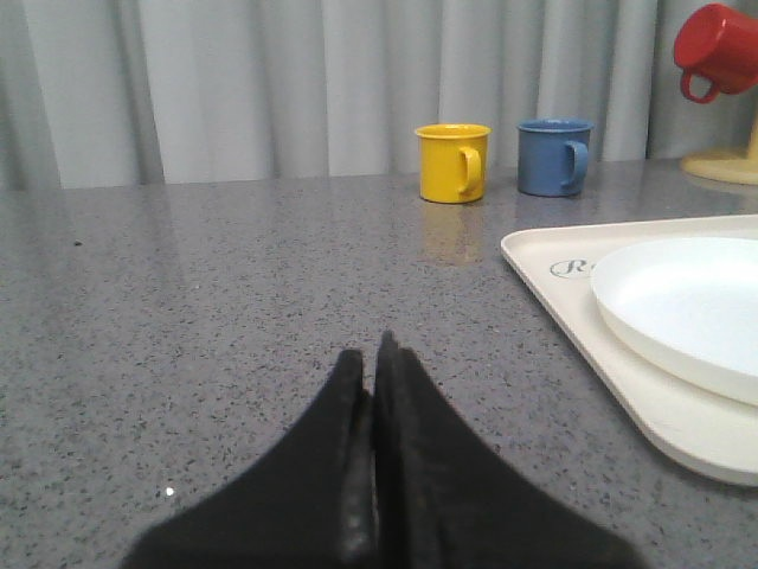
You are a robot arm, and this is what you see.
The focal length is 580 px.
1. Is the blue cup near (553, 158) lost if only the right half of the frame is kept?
no
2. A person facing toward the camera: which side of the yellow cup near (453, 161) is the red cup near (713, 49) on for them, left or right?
left
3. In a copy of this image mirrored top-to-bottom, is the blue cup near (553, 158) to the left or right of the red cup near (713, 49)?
left
